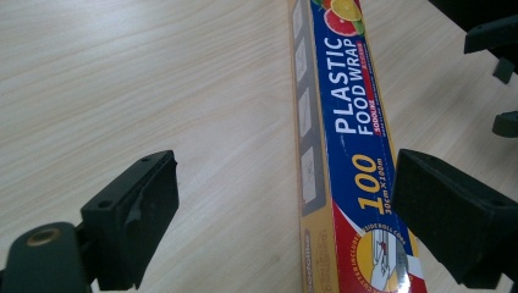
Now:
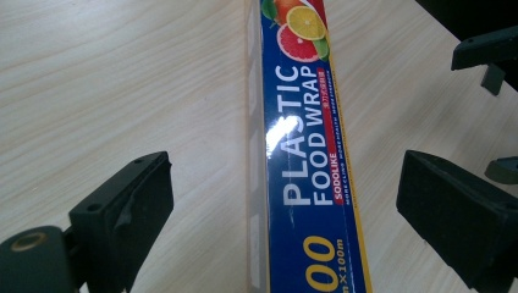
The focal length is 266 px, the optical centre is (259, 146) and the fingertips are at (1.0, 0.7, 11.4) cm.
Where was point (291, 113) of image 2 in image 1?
[338, 71]
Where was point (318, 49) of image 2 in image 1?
[356, 27]
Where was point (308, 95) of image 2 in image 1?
[350, 59]
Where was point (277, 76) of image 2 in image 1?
[326, 44]
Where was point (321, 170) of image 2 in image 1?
[363, 110]
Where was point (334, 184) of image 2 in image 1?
[373, 121]
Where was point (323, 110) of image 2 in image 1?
[362, 70]
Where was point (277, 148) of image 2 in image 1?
[329, 94]
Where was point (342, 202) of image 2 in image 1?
[380, 134]
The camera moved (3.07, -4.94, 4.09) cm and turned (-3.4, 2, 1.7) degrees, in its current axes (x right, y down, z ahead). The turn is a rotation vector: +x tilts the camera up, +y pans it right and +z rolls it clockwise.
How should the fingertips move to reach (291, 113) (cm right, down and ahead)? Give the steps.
Same point in image 1: (338, 71)
Lens distortion: small
Corrected for the turn = (338, 71) rotated by (3.4, -2, -1.7) degrees = (327, 52)
Disparity in y = 52 - 113 = -61 px
Pixels from centre = 52 - 146 = -94 px
Depth = (focal length * move down - pixels from centre * move ahead) / disparity = (266 * (-4.94) - (-94) * 4.09) / (-61) = (-1314.04 - (-384.46)) / (-61) = -929.58 / (-61) = 15.2 cm
Right of the camera = (x - centre x) * depth / focal length = (291 - 259) * 15.2 / 266 = 1.8 cm
Down from the camera = (y - centre y) * depth / focal length = (113 - 146) * 15.2 / 266 = -1.9 cm
Offset = (right, down, depth) - fingertips = (1.8, -1.9, 15.2) - (1.0, 0.7, 11.4) = (0.8, -2.6, 3.8) cm
Between the fingers? no
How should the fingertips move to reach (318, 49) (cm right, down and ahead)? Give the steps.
Same point in image 1: (356, 27)
Lens distortion: small
Corrected for the turn = (356, 27) rotated by (3.4, -2, -1.7) degrees = (344, 6)
Disparity in y = 6 - 49 = -43 px
Pixels from centre = 6 - 146 = -140 px
Depth = (focal length * move down - pixels from centre * move ahead) / disparity = (266 * (-4.94) - (-140) * 4.09) / (-43) = (-1314.04 - (-572.6)) / (-43) = -741.44 / (-43) = 17.2 cm
Right of the camera = (x - centre x) * depth / focal length = (318 - 259) * 17.2 / 266 = 3.8 cm
Down from the camera = (y - centre y) * depth / focal length = (49 - 146) * 17.2 / 266 = -6.3 cm
Offset = (right, down, depth) - fingertips = (3.8, -6.3, 17.2) - (1.0, 0.7, 11.4) = (2.8, -7.0, 5.8) cm
Between the fingers? no
